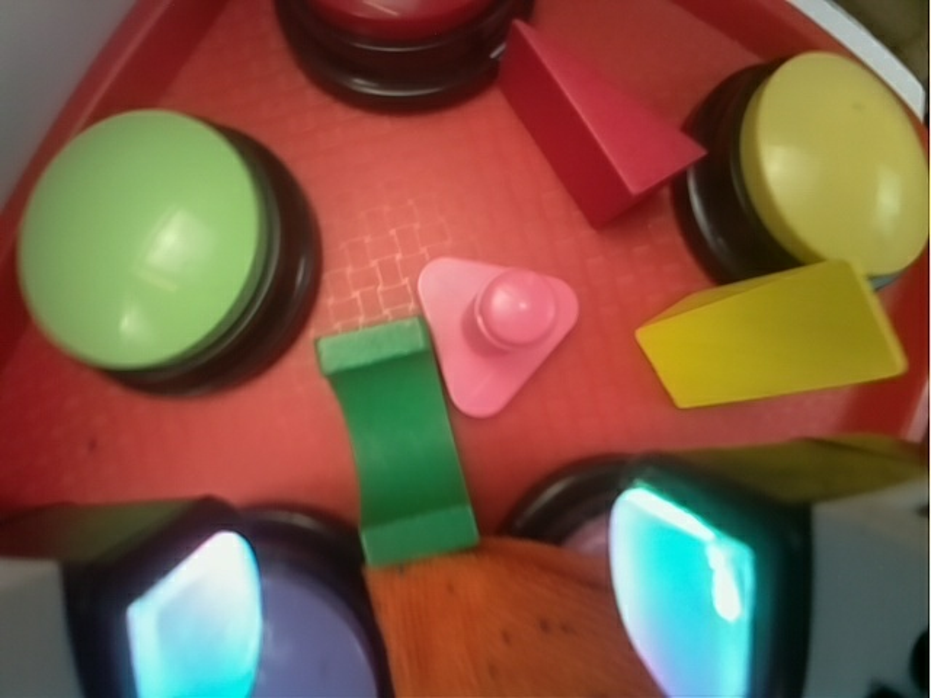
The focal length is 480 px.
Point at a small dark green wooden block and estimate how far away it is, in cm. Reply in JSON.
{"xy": [400, 444], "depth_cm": 13.9}
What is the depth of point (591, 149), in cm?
13.3
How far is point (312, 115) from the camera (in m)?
0.158
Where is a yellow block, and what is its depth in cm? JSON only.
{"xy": [771, 342], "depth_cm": 12.0}
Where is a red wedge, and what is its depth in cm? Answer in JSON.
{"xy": [589, 109], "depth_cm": 12.9}
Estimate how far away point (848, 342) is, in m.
0.104
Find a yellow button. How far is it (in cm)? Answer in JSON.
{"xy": [829, 153], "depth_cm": 12.3}
